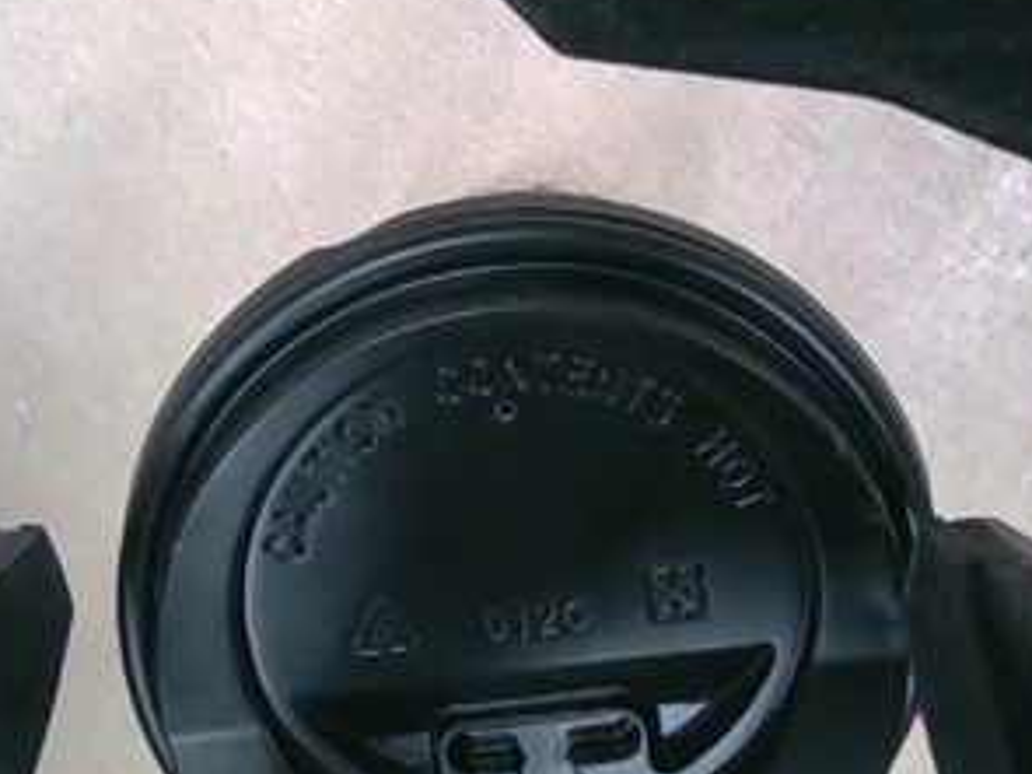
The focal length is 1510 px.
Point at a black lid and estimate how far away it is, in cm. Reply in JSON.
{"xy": [519, 527], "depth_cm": 15.1}
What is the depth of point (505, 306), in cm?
14.7
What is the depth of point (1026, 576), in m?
0.125
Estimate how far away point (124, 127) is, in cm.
26.3
